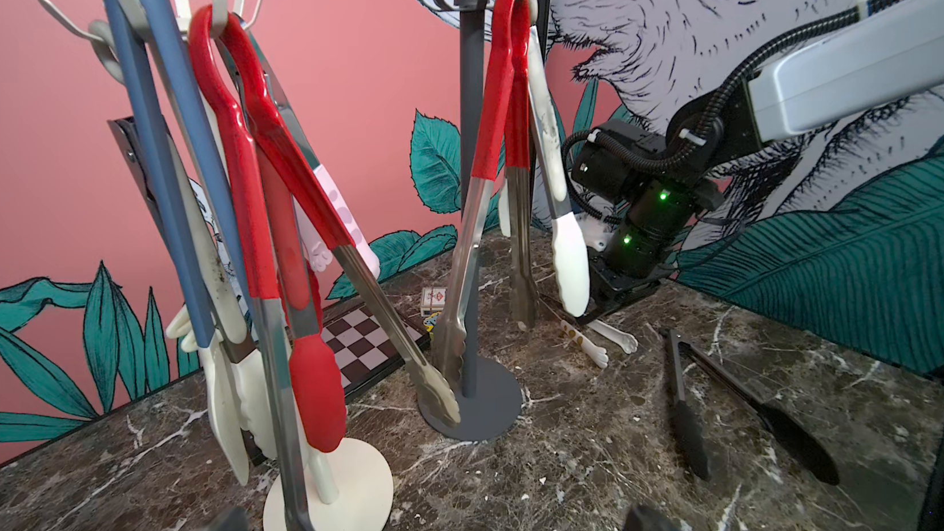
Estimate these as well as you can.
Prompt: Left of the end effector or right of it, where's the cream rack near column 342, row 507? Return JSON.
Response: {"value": "left"}

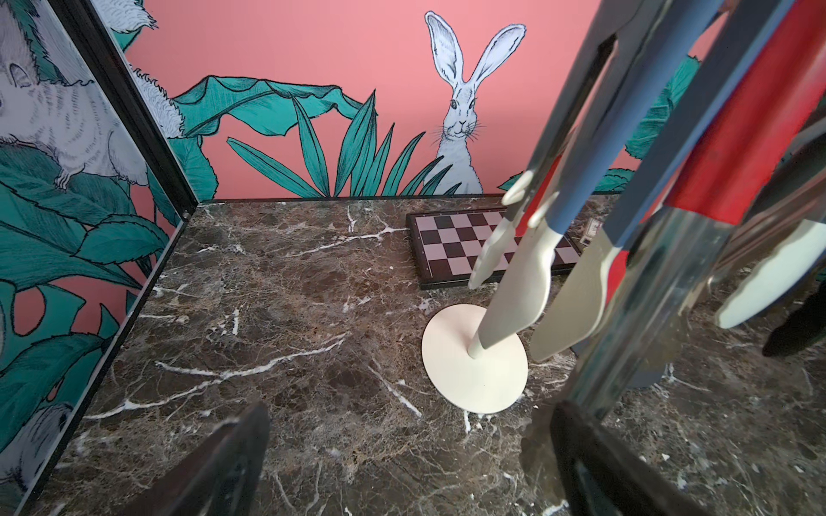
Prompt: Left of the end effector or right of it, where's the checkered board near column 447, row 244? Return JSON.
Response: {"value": "right"}

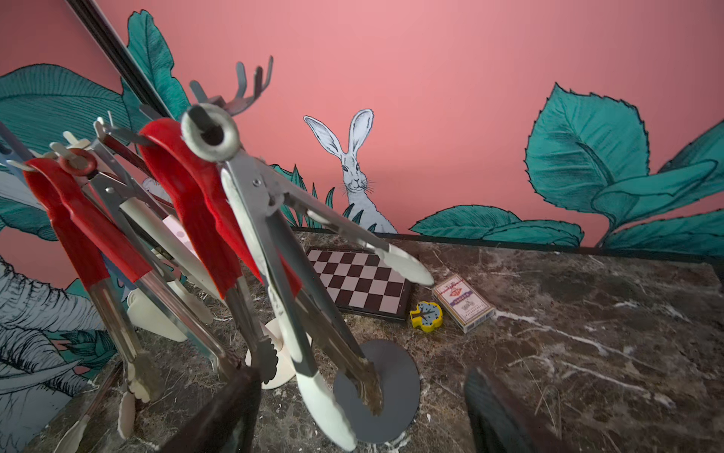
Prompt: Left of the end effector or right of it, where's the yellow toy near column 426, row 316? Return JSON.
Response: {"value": "right"}

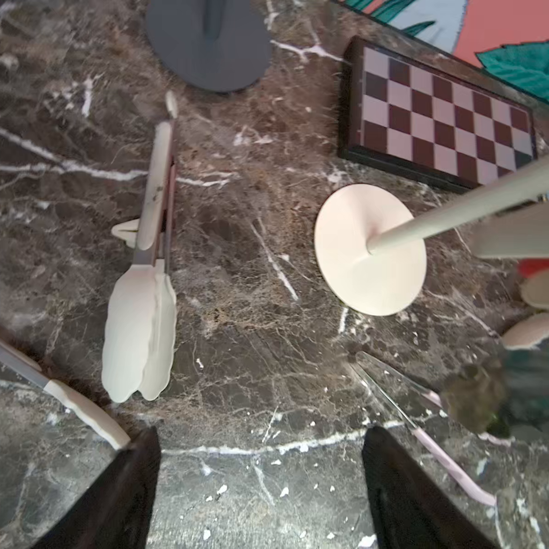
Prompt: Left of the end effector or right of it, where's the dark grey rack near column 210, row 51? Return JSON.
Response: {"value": "left"}

